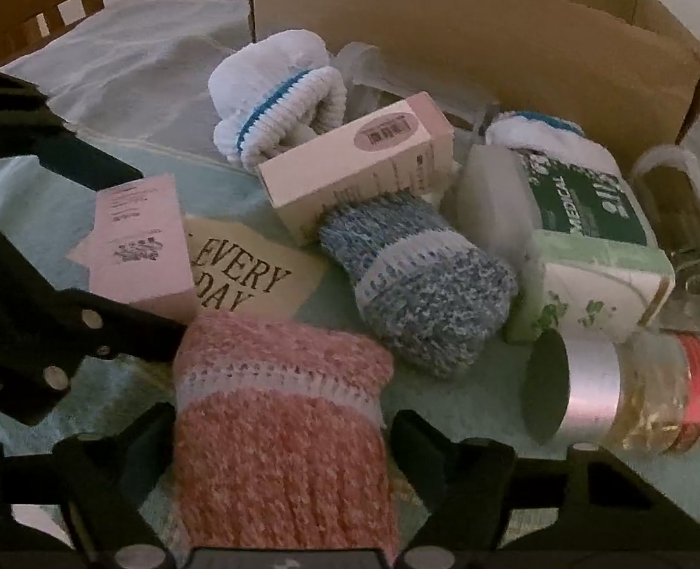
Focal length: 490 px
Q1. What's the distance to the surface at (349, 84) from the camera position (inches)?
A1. 9.8 inches.

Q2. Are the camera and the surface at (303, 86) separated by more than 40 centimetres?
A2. No.

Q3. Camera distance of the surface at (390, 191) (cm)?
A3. 20.1 centimetres.

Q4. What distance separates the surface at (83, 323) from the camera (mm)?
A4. 120 millimetres.

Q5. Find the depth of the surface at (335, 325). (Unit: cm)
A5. 19.0 centimetres.

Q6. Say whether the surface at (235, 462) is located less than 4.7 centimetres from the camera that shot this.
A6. No.

